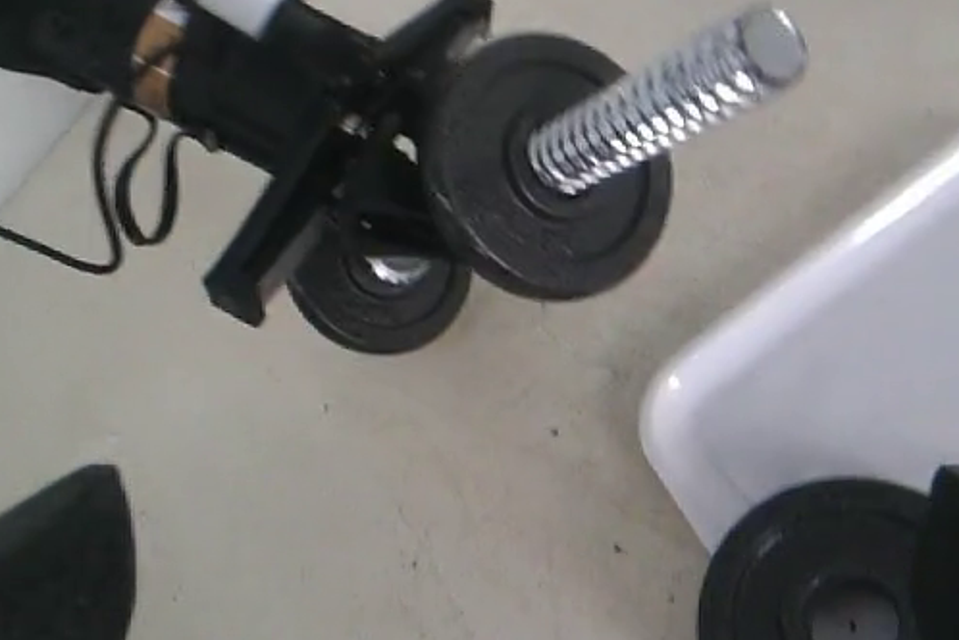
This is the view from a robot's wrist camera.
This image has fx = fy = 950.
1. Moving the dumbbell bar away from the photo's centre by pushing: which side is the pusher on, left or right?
left
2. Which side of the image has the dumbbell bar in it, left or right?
right
